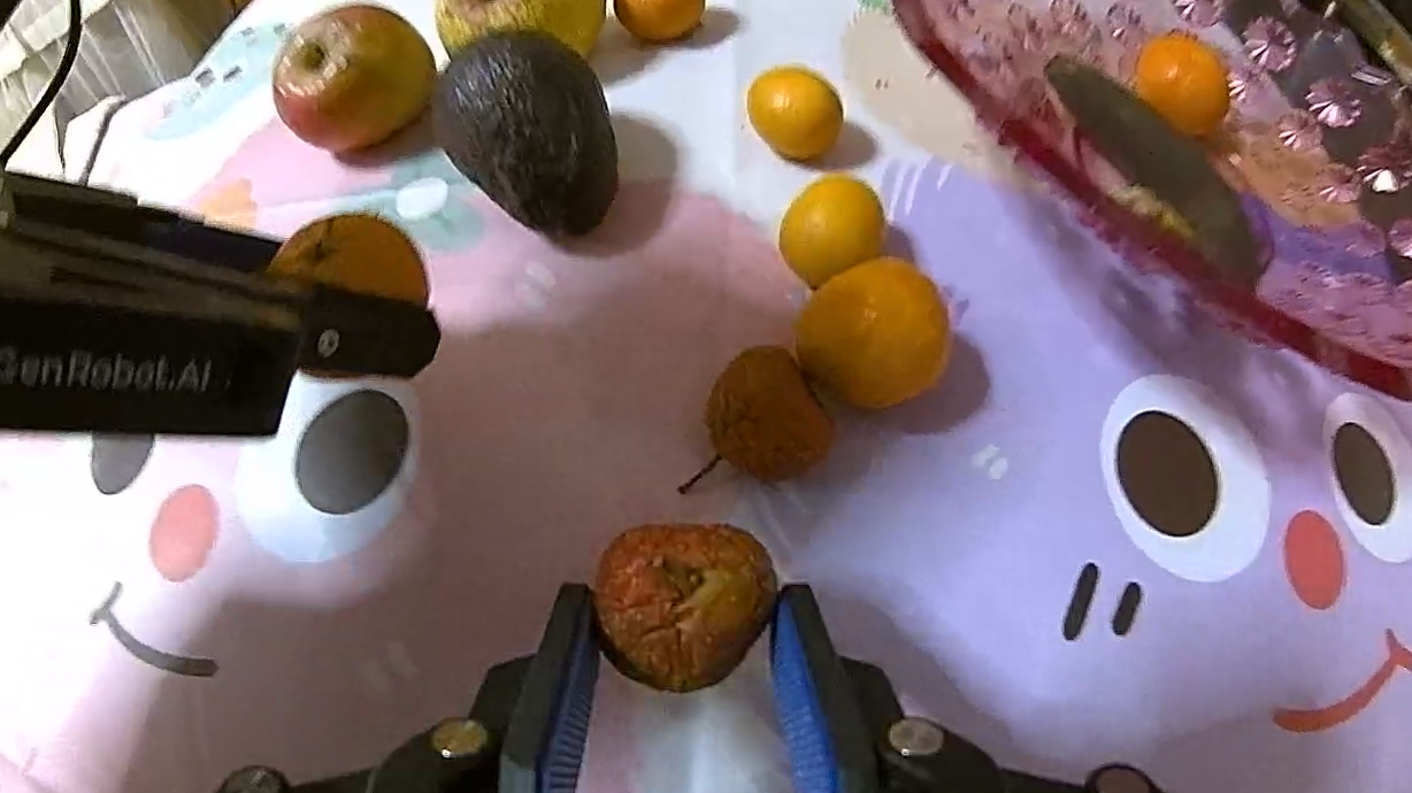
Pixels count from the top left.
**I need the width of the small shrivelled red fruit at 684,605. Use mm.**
My estimate is 27 millimeters.

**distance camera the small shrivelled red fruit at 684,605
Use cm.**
Maybe 10.2 centimeters.

